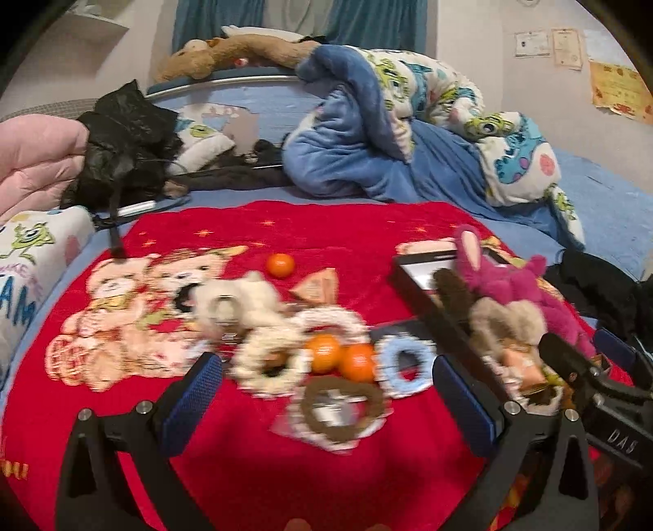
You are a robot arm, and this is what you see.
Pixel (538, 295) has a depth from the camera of 9.1 in.
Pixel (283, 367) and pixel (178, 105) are 51.7 in apart.
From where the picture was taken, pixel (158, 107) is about 28.4 in away.
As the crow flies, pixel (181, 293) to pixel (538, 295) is 17.9 in.
